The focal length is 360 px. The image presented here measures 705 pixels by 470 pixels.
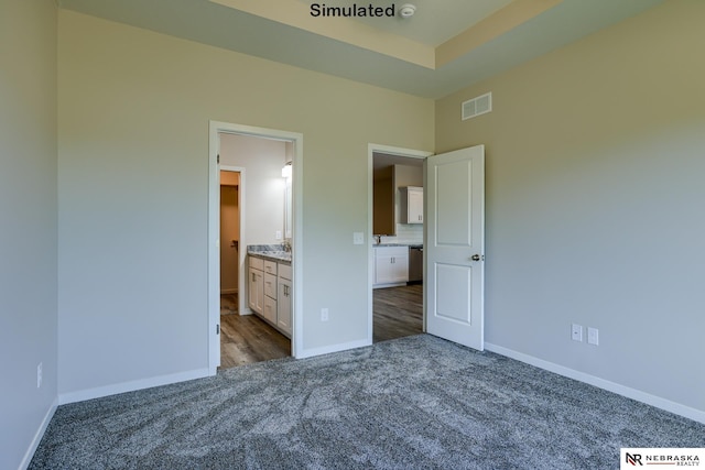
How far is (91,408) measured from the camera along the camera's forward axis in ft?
7.82

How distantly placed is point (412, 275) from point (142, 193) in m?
6.04

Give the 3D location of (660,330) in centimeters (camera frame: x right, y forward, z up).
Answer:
(206, 242, -64)

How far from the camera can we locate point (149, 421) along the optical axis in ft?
7.34

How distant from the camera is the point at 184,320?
2865mm

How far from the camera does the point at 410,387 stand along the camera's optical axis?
8.89 ft

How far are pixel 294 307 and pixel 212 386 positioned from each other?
3.11 feet

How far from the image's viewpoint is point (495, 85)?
350 cm

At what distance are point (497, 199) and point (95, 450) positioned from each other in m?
3.53

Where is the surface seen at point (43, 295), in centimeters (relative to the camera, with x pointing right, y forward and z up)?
(-180, 212, -35)

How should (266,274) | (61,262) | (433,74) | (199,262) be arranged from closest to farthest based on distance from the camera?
(61,262) → (199,262) → (433,74) → (266,274)

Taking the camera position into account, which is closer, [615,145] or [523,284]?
[615,145]

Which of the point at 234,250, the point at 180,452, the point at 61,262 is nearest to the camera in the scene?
the point at 180,452

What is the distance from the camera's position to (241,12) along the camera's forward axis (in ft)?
8.17

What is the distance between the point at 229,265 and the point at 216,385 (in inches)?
176

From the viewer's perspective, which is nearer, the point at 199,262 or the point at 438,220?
the point at 199,262

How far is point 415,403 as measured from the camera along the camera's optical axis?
97.1 inches

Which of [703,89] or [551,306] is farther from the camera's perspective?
[551,306]

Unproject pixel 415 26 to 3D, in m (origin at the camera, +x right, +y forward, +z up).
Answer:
(0.52, 2.99, 1.71)

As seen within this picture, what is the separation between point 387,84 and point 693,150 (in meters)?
2.51

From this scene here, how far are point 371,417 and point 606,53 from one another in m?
3.08

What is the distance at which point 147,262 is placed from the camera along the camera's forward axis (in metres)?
2.72

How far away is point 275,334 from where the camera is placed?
417 centimetres
